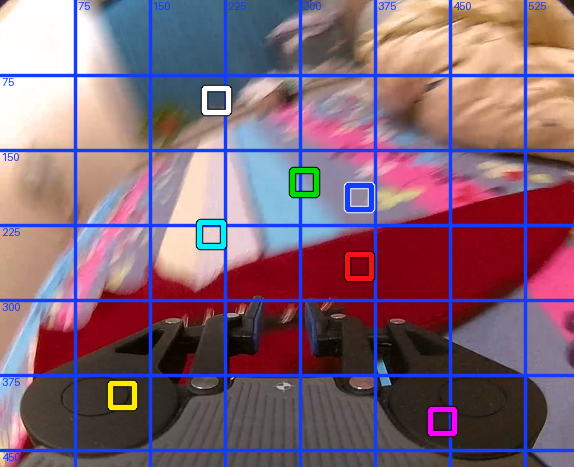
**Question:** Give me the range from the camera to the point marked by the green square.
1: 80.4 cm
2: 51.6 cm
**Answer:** 2: 51.6 cm

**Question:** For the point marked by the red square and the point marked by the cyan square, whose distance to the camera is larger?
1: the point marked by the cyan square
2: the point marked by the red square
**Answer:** 1: the point marked by the cyan square

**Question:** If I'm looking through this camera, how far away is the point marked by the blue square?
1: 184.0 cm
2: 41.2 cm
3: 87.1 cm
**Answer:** 2: 41.2 cm

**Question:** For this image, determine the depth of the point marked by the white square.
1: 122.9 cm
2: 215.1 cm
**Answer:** 2: 215.1 cm

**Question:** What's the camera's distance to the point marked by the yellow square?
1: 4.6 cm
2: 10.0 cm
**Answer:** 1: 4.6 cm

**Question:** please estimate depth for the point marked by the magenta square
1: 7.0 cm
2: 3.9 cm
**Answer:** 2: 3.9 cm

